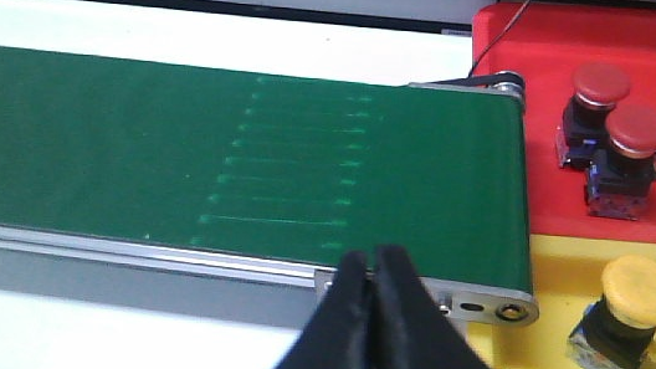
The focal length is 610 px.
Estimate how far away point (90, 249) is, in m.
0.329
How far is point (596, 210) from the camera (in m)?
0.417
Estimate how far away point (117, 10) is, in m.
0.604
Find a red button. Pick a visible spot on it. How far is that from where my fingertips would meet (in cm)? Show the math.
Where the fingertips would meet: pixel (383, 297), depth ≈ 11.7 cm
Red button: pixel (601, 82), depth ≈ 41.1 cm
Ahead = object depth - fingertip depth = 41.1 - 11.7 = 29.4 cm
Right of the fingertips ≈ 15.3 cm
Down from the fingertips ≈ -6.3 cm
Distance = √(ahead² + right² + down²) = √(29.4² + 15.3² + (-6.3)²) = 33.7 cm
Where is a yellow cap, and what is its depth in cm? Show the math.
Pixel: (642, 293)
Edge pixels: (633, 255), (651, 327)
Apparent size = √((651 - 633)² + (327 - 255)²) = 74 px
True size ≈ 3.5 cm
Depth = focal length × true size / apparent size = 610 × 3.5 / 74 = 28.9 cm
